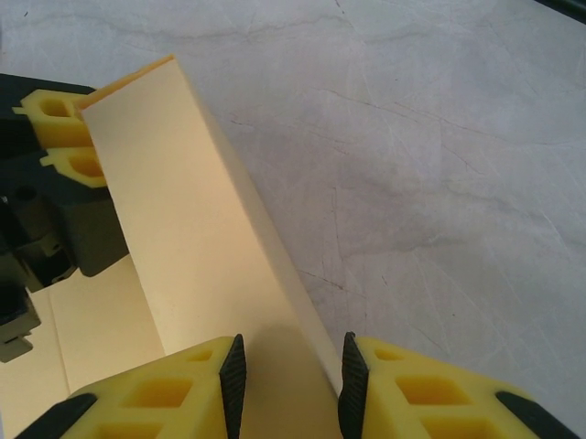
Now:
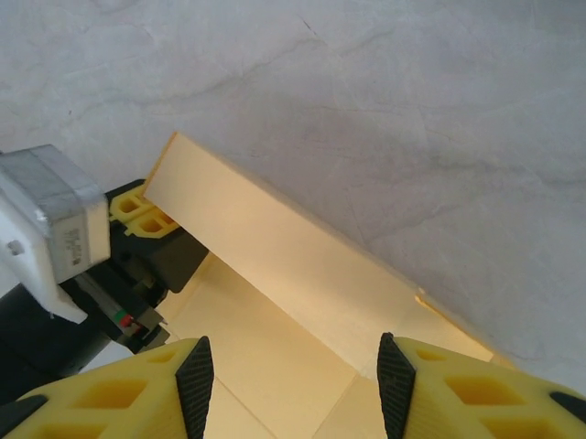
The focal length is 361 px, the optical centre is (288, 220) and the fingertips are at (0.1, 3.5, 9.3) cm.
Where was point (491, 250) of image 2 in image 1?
[488, 302]
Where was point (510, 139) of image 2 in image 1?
[534, 182]
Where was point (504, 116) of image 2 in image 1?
[532, 156]
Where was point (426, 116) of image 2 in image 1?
[445, 132]
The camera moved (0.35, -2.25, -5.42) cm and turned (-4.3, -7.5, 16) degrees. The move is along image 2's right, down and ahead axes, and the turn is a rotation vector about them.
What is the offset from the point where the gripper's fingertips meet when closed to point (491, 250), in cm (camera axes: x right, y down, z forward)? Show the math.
Match in image 1: (488, 302)
Lens distortion: small
With the camera's turn undone = (488, 302) rotated by (4.3, 7.5, -16) degrees = (565, 211)
Shift in x = 565 - 491 = 74 px
Pixels from centre = 565 - 288 = 277 px
Depth = (focal length × move right - pixels from centre × move ahead) / shift = (361 × 0.35 - 277 × (-5.42)) / 74 = (126.35 - (-1501.34)) / 74 = 1627.69 / 74 = 22.0 cm
Right of the camera = (x - centre x) × depth / focal length = (491 - 288) × 22.0 / 361 = 12.4 cm
Down from the camera = (y - centre y) × depth / focal length = (250 - 220) × 22.0 / 361 = 1.8 cm
Offset = (right, down, depth) - fingertips = (12.4, 1.8, 22.0) - (0.1, 3.5, 9.3) = (12.3, -1.7, 12.7) cm
Between the fingers? no
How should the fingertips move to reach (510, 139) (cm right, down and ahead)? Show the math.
Match in image 1: (534, 182)
Lens distortion: small
With the camera's turn undone = (534, 182) rotated by (4.3, 7.5, -16) degrees = (588, 67)
Shift in x = 588 - 510 = 78 px
Pixels from centre = 588 - 288 = 300 px
Depth = (focal length × move right - pixels from centre × move ahead) / shift = (361 × 0.35 - 300 × (-5.42)) / 78 = (126.35 - (-1626)) / 78 = 1752.35 / 78 = 22.5 cm
Right of the camera ≈ 14.0 cm
Down from the camera ≈ -5.2 cm
Offset = (right, down, depth) - fingertips = (14.0, -5.2, 22.5) - (0.1, 3.5, 9.3) = (13.9, -8.7, 13.2) cm
Between the fingers? no
